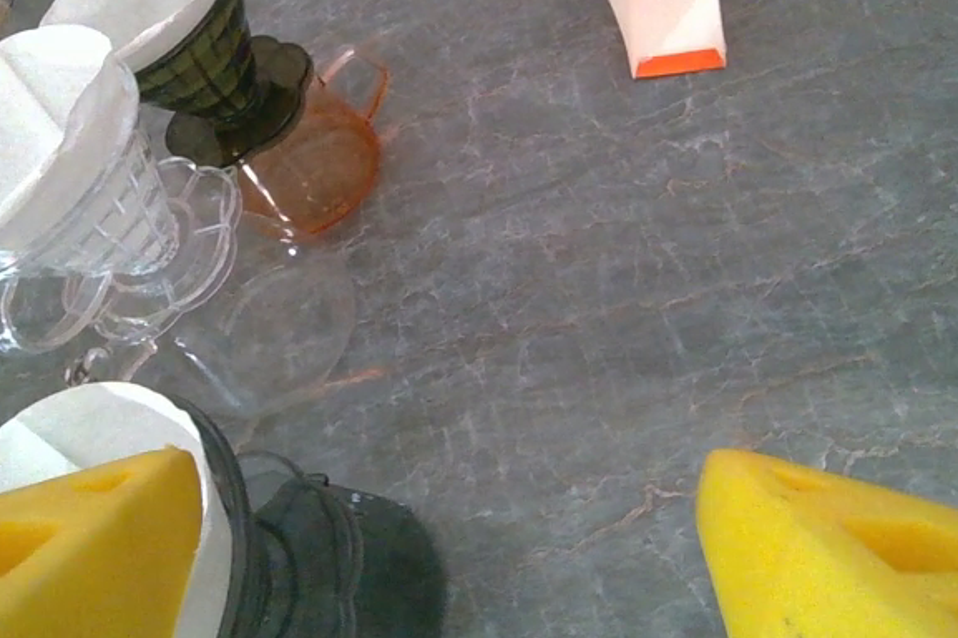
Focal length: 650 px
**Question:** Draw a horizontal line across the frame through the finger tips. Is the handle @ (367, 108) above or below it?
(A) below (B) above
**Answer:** (B)

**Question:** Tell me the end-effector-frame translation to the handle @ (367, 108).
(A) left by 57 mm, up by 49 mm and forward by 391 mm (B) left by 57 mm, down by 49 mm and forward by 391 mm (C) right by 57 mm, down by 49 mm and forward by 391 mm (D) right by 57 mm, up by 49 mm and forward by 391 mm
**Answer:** (B)

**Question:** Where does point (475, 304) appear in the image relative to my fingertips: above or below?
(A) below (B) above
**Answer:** (B)

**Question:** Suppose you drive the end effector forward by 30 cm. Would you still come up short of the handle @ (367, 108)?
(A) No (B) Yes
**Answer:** (B)

